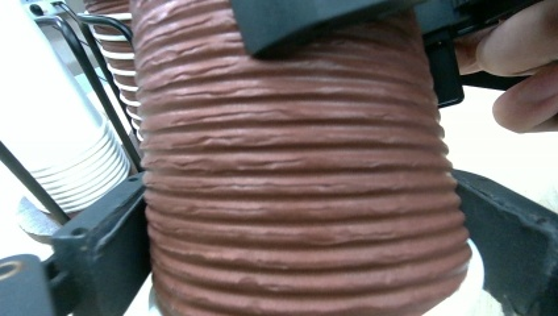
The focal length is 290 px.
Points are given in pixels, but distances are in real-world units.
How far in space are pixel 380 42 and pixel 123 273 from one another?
73 millimetres

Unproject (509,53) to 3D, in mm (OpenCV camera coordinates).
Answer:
(75, -34, 92)

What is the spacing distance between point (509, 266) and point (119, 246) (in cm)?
8.7

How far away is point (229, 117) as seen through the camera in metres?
0.049

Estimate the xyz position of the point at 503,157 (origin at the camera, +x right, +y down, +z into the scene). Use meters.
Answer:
(0.196, 0.000, 0.245)

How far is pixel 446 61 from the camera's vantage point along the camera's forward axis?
110mm

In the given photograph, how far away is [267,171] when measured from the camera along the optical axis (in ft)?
0.161

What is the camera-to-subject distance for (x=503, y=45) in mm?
92

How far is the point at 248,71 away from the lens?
4.8cm

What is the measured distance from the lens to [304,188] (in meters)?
0.048

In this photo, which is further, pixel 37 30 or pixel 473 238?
pixel 37 30

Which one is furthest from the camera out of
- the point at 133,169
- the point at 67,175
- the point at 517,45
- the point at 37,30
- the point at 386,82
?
the point at 133,169

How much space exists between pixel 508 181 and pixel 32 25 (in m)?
0.348

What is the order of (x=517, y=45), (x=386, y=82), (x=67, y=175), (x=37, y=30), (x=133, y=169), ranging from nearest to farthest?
(x=386, y=82) < (x=517, y=45) < (x=37, y=30) < (x=67, y=175) < (x=133, y=169)

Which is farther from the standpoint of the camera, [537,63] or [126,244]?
[537,63]

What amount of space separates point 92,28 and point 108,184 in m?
0.124

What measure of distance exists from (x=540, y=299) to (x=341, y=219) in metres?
0.047

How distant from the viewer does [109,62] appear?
0.230 meters

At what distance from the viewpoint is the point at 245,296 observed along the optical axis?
54mm

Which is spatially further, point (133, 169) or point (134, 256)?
point (133, 169)

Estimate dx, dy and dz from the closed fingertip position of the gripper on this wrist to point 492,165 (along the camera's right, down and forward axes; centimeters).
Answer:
(17.1, 0.0, 12.6)

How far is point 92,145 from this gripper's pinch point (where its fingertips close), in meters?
0.173

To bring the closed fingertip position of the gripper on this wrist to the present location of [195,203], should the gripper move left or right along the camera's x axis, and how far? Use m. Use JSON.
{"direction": "left", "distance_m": 0.027}

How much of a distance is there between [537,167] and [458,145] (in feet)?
0.191

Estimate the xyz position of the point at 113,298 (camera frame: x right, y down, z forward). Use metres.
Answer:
(-0.036, 0.031, 0.062)

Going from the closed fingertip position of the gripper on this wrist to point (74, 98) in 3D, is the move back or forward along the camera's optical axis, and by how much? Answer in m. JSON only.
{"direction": "forward", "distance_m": 0.079}

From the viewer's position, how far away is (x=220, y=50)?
0.162 ft
